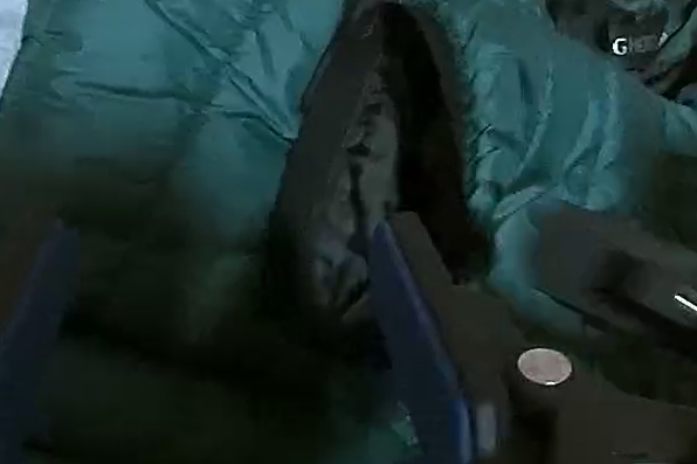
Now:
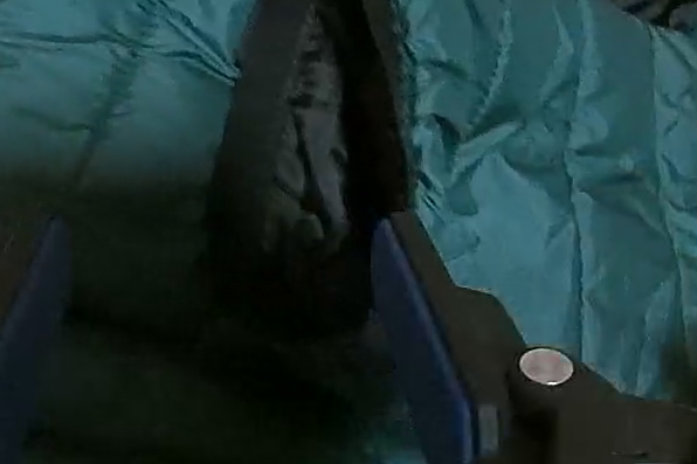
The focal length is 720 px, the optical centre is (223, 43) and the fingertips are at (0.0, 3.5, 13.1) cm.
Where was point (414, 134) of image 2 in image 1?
[473, 198]
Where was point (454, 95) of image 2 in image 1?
[505, 161]
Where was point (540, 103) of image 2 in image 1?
[565, 168]
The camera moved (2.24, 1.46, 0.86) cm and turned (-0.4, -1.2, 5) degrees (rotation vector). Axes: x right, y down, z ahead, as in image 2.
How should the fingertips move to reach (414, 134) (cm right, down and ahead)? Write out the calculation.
Same point in image 1: (473, 198)
Lens distortion: too large to triangulate
Estimated depth ≈ 18.3 cm
Right of the camera ≈ 5.0 cm
Down from the camera ≈ 2.4 cm
From the fingertips = (right, down, depth) - fingertips = (5.0, 2.4, 18.3) - (0.0, 3.5, 13.1) = (5.0, -1.1, 5.2) cm
If I closed now, would that point be between the fingertips? no
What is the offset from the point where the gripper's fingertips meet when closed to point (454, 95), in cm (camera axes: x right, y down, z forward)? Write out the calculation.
Same point in image 1: (505, 161)
Lens distortion: too large to triangulate
Estimated depth ≈ 18.8 cm
Right of the camera ≈ 6.3 cm
Down from the camera ≈ 1.4 cm
From the fingertips = (right, down, depth) - fingertips = (6.3, 1.4, 18.8) - (0.0, 3.5, 13.1) = (6.3, -2.1, 5.7) cm
If I closed now, would that point be between the fingertips? no
